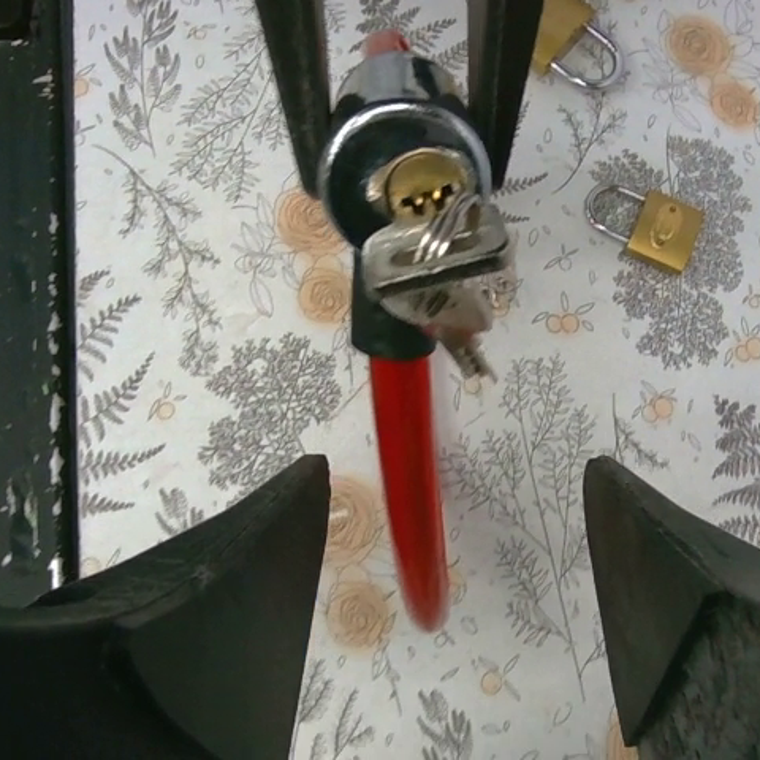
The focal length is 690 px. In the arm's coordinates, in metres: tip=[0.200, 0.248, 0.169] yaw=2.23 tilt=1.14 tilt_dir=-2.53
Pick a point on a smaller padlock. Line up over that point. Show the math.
Smaller padlock: at (665, 228)
Going straight down, the gripper lands at: (423, 524)
Error right in the image ≈ 0.118 m
Error up in the image ≈ 0.145 m
Image right, in the arm's axes = (cos(yaw), sin(yaw)) = (cos(2.23), sin(2.23)) = (-0.612, 0.790)
Image up, in the arm's axes = (-sin(yaw), cos(yaw)) = (-0.790, -0.612)
Move = error right × image right + error up × image up = 0.118 × (-0.612, 0.790) + 0.145 × (-0.790, -0.612) = (-0.187, 0.004) m
Goal = tip + move = (0.200, 0.248) + (-0.187, 0.004) = (0.013, 0.252) m
Distance to move = √((-0.187)² + 0.004²) = 0.187 m
Lined up before the move (within 0.02 m)? 0.187 ≥ 0.02, so no
